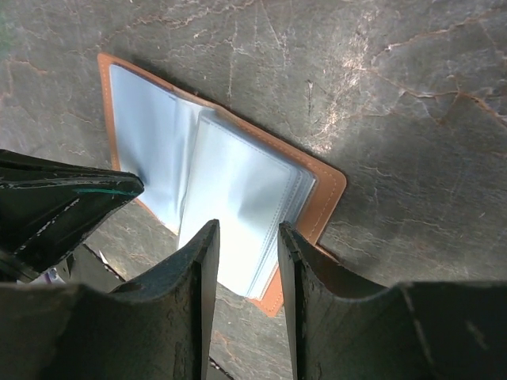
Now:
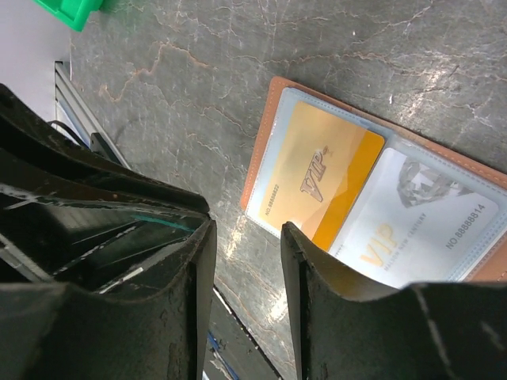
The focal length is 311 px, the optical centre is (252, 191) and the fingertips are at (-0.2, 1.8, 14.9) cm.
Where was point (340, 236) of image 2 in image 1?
[187, 200]
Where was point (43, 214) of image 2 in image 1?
out of view
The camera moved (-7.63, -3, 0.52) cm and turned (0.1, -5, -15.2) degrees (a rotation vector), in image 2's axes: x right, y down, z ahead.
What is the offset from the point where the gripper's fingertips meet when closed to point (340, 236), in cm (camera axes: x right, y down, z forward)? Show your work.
Match in image 1: (187, 200)
Lens distortion: small
Without the rotation = (187, 200) rotated by (-0.1, 5, 15.2) degrees = (214, 187)
Disparity in x = 214 - 340 = -126 px
Pixels from centre = 214 - 252 = -38 px
Depth = (focal length · move right - pixels from centre · move ahead) / disparity = (311 · (-7.63) - (-38) · 0.52) / (-126) = (-2372.93 - (-19.76)) / (-126) = -2353.17 / (-126) = 18.7 cm
Right of the camera = (x - centre x) · depth / focal length = (340 - 252) · 18.7 / 311 = 5.3 cm
Down from the camera = (y - centre y) · depth / focal length = (236 - 191) · 18.7 / 311 = 2.7 cm
From the fingertips = (right, down, depth) - fingertips = (5.3, 2.7, 18.7) - (-0.2, 1.8, 14.9) = (5.5, 0.9, 3.8) cm
If I closed now, would that point be between the fingertips? no
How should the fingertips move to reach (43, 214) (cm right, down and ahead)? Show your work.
Match in image 1: out of view, so can't triangulate
Depth ≈ 14.3 cm
Right of the camera = (x - centre x) · depth / focal length = (43 - 252) · 14.3 / 311 = -9.6 cm
Down from the camera = (y - centre y) · depth / focal length = (214 - 191) · 14.3 / 311 = 1.1 cm
From the fingertips = (right, down, depth) - fingertips = (-9.6, 1.1, 14.3) - (-0.2, 1.8, 14.9) = (-9.4, -0.7, -0.6) cm
If I closed now, would that point be between the fingertips? no
